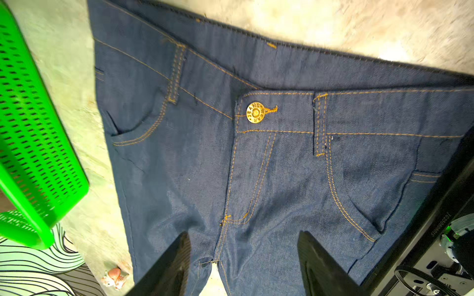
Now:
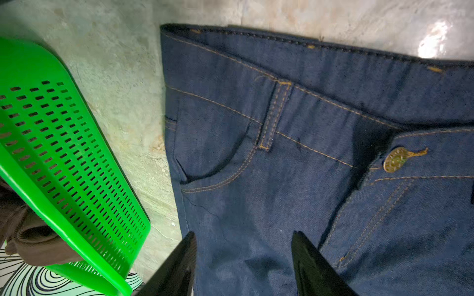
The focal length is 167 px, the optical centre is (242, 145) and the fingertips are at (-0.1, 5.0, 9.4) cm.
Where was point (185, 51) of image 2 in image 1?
[107, 10]
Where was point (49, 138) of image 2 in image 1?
out of view
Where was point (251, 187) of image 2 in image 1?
[165, 138]
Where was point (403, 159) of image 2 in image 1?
[262, 113]
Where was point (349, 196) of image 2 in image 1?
[234, 146]
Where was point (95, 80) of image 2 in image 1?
[39, 30]
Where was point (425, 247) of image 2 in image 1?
[295, 197]
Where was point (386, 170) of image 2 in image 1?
[249, 119]
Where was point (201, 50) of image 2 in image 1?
[120, 11]
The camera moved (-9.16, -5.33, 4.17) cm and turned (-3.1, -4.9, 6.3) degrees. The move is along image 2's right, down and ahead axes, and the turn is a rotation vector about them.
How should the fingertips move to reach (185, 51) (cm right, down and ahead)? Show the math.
In image 1: (107, 10)
Lens distortion: small
With the camera's turn undone = (107, 10) rotated by (3.1, 4.9, -6.3) degrees = (110, 19)
Shift in x = 110 - 185 = -75 px
Pixels from centre = 110 - 242 = -132 px
Depth = (focal length * move right - pixels from centre * move ahead) / shift = (167 * (-9.16) - (-132) * 4.17) / (-75) = (-1529.72 - (-550.44)) / (-75) = -979.28 / (-75) = 13.1 cm
Right of the camera: about -4.5 cm
Down from the camera: about -7.0 cm
Offset = (right, down, depth) - fingertips = (-4.5, -7.0, 13.1) - (-0.1, 5.0, 9.4) = (-4.4, -12.0, 3.7) cm
Would the fingertips close on that exact spot? no
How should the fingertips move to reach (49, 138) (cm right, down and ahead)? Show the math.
In image 1: out of view, so can't triangulate
Depth by eye: about 16.6 cm
Right of the camera = (x - centre x) * depth / focal length = (49 - 242) * 16.6 / 167 = -19.2 cm
Down from the camera = (y - centre y) * depth / focal length = (138 - 145) * 16.6 / 167 = -0.7 cm
Offset = (right, down, depth) - fingertips = (-19.2, -0.7, 16.6) - (-0.1, 5.0, 9.4) = (-19.1, -5.7, 7.2) cm
Would the fingertips close on that exact spot? no
